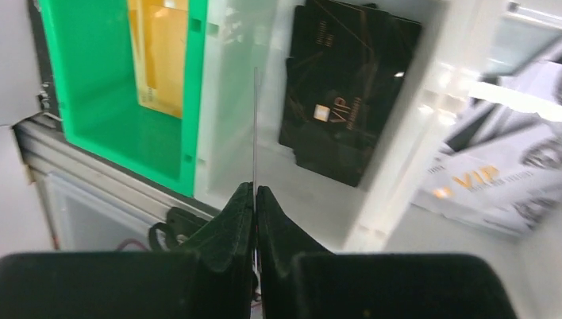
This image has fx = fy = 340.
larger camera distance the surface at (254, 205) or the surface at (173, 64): surface at (173, 64)
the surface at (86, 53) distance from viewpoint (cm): 24
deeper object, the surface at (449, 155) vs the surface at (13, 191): surface at (13, 191)
